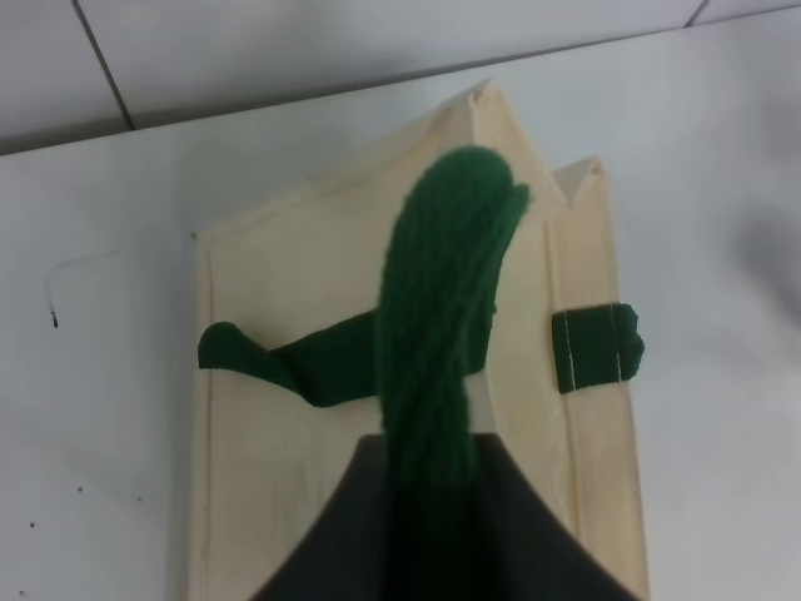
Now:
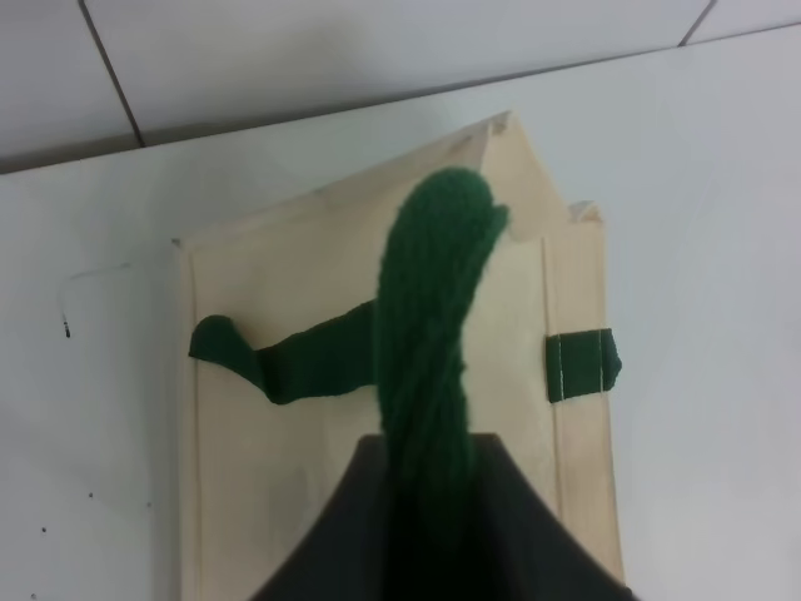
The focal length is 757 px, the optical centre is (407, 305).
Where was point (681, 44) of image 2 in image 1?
[687, 24]
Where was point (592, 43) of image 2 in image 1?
[594, 24]
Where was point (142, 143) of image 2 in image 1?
[131, 126]
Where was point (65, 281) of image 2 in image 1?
[55, 268]
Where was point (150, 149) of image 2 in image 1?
[141, 132]
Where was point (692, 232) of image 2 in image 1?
[695, 218]
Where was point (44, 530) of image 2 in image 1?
[36, 523]
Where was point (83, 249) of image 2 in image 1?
[73, 236]
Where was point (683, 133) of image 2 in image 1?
[686, 117]
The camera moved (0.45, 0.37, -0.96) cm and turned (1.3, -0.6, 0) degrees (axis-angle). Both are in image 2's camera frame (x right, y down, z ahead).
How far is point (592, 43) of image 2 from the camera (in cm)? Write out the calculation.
Match in image 1: (594, 24)
Lens distortion: small
Without the rotation = (594, 24) rotated by (-1.3, 0.6, 0) degrees = (601, 43)
Parallax in x = 601 − 592 = 9 px, too small to triangulate
Estimated depth ≈ 56.2 cm
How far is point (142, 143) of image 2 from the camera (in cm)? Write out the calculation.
Match in image 1: (131, 126)
Lens distortion: small
Without the rotation = (131, 126) rotated by (-1.3, 0.6, 0) degrees = (141, 145)
Parallax in y = 145 − 143 = 2 px, too small to triangulate
Estimated depth ≈ 53.1 cm
